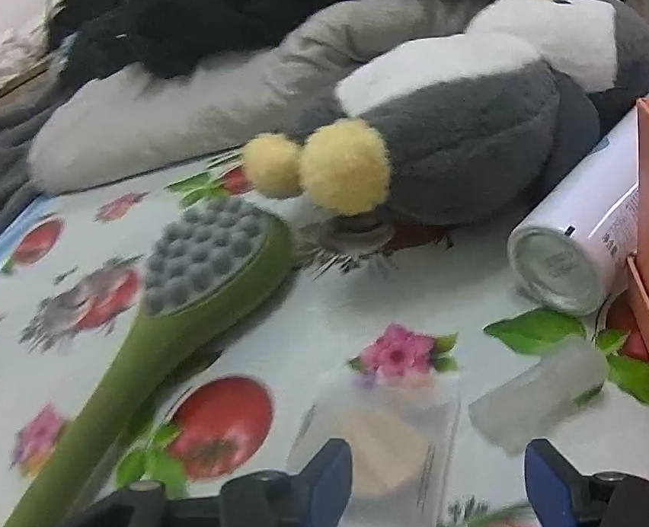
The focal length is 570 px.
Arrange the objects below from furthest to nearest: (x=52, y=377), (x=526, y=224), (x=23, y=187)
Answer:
(x=23, y=187) > (x=52, y=377) > (x=526, y=224)

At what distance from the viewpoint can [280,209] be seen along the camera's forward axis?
44.0 centimetres

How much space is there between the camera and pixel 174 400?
0.330 meters

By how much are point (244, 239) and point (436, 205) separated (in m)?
0.122

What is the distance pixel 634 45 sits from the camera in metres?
0.336

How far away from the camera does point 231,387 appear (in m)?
0.322

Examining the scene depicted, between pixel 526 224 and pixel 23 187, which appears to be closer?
pixel 526 224

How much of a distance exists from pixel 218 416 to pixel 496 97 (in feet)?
0.764

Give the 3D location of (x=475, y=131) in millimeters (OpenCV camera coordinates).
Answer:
(76, -69, 279)

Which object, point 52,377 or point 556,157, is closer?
point 556,157

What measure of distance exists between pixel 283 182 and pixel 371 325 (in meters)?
0.110

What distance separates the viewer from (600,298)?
25.6 centimetres

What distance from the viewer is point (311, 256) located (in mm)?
395

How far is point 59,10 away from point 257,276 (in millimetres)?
1721

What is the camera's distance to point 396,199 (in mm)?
292

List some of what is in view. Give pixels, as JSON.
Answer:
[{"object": "small clear cap", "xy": [539, 406]}, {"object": "clear packet", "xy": [387, 448]}]

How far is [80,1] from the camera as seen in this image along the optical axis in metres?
1.565

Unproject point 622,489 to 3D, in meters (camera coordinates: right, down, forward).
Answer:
(0.048, 0.037, 0.078)
